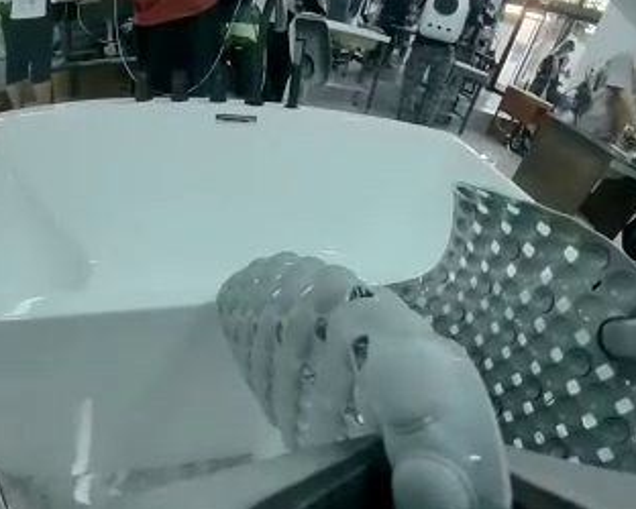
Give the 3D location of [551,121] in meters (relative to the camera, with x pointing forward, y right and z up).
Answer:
(1.223, 1.138, 0.731)

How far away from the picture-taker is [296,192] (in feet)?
3.171

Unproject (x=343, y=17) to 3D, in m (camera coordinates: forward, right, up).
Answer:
(2.724, 0.120, 2.360)

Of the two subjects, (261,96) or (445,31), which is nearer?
(261,96)

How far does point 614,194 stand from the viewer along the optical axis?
1.257 metres

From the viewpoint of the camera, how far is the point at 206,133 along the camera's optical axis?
0.814 meters

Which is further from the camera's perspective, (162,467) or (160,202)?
(160,202)

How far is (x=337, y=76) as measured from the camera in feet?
9.790

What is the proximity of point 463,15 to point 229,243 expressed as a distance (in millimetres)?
2155

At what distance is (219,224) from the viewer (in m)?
0.974

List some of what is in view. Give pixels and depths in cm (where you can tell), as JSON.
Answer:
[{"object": "bathtub", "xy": [66, 243]}, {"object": "tub", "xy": [147, 210], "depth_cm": 89.8}, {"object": "mat", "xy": [557, 320]}]

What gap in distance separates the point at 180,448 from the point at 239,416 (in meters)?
0.192

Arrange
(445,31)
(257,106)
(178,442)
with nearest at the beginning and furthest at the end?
(178,442)
(257,106)
(445,31)

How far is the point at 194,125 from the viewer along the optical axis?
79.6 cm

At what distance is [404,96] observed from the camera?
7.680ft

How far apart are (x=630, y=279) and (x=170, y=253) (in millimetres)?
1088

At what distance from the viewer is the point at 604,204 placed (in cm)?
134.3

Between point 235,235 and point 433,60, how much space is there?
201.0 cm
